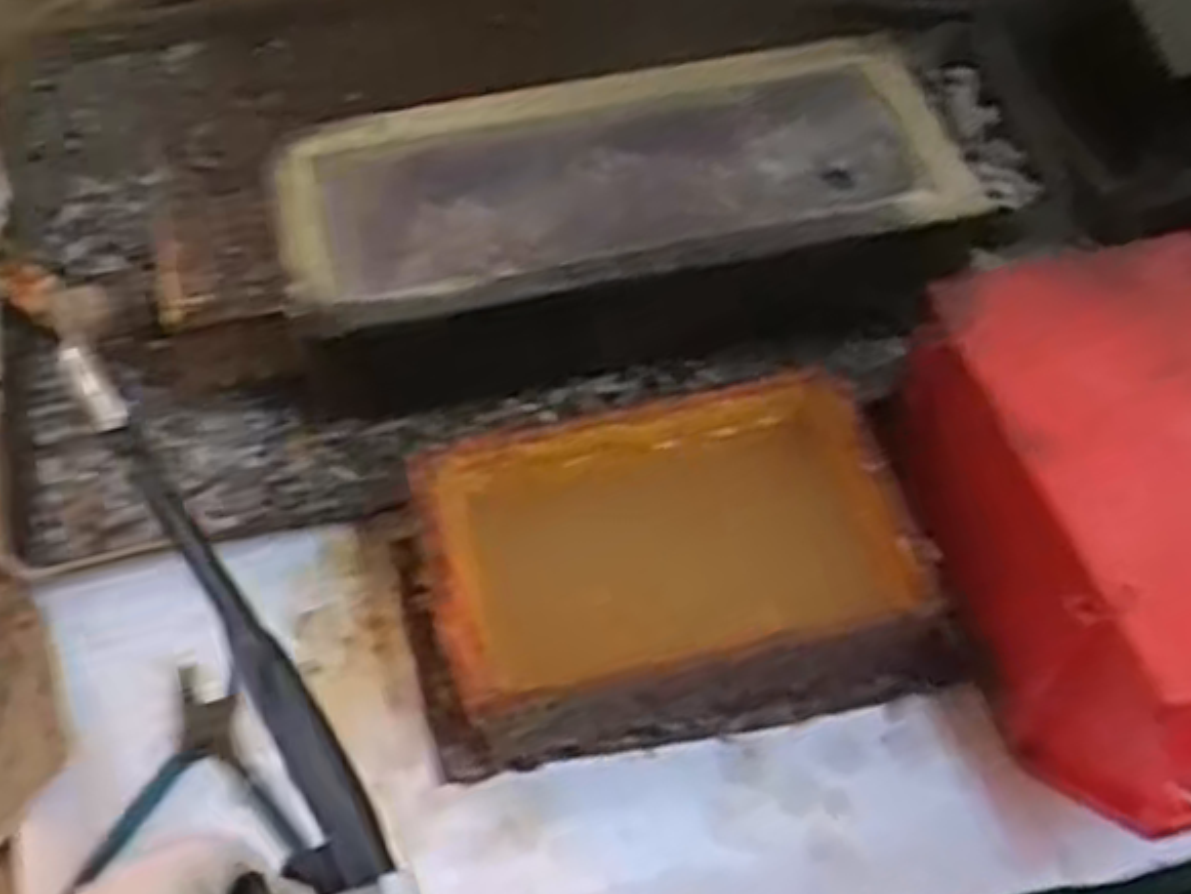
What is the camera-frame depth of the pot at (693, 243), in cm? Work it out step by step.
Edges: (287, 295), (1024, 163)
Actual span parallel to the image plane ≈ 38.9 cm
Span in pixels = sqrt((1024 - 287)^2 + (295 - 163)^2) = 749 px
Focal length ≈ 1410 px
Depth = focal length * actual span / span in pixels = 1410 * 38.9 / 749 = 73.2 cm
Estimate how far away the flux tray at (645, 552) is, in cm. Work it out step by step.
Edges: (408, 636), (921, 530)
Actual span parallel to the image plane ≈ 22.9 cm
Span in pixels = sqrt((921 - 408)^2 + (636 - 530)^2) = 524 px
Depth = focal length * actual span / span in pixels = 1410 * 22.9 / 524 = 61.6 cm
